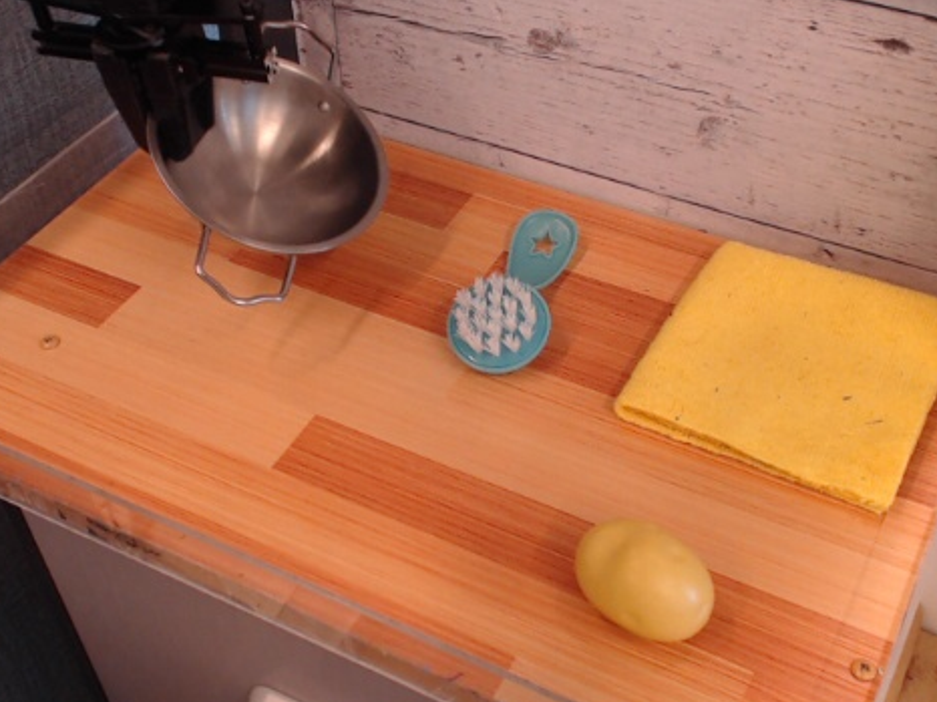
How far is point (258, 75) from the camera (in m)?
0.462
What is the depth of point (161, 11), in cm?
45.0
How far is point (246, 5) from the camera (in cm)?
44.9
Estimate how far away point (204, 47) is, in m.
0.465
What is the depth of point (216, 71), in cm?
46.7
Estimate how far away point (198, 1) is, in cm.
45.3
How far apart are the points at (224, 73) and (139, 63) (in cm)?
3.7
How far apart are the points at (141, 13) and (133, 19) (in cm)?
0.4
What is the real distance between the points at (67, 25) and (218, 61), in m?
0.070
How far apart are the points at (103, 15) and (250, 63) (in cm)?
5.7
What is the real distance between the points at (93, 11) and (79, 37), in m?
0.024
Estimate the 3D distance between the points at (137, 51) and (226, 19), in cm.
4.8
